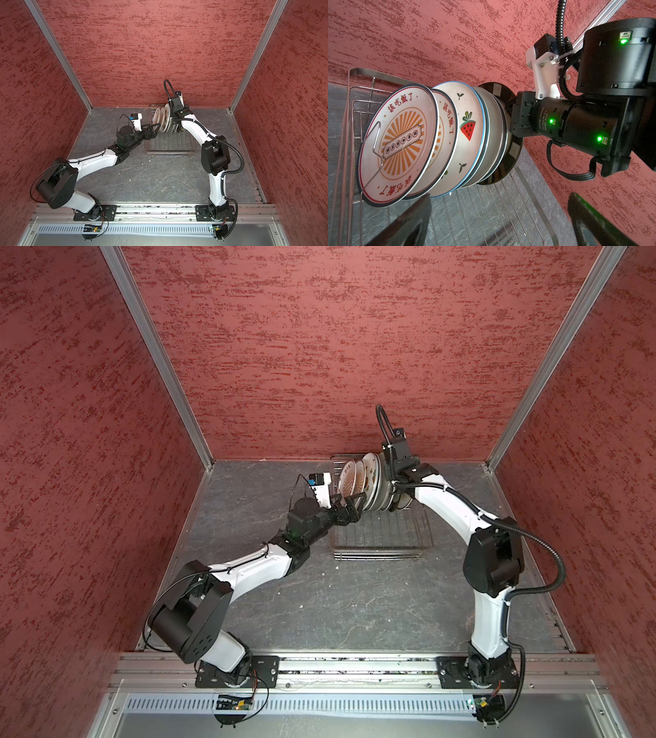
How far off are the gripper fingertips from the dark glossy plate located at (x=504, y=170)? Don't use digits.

one hundred ninety millimetres

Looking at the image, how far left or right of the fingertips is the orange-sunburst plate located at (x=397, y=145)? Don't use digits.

left one hundred sixty-six millimetres

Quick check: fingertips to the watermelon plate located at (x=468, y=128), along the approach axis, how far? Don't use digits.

one hundred fifty-five millimetres

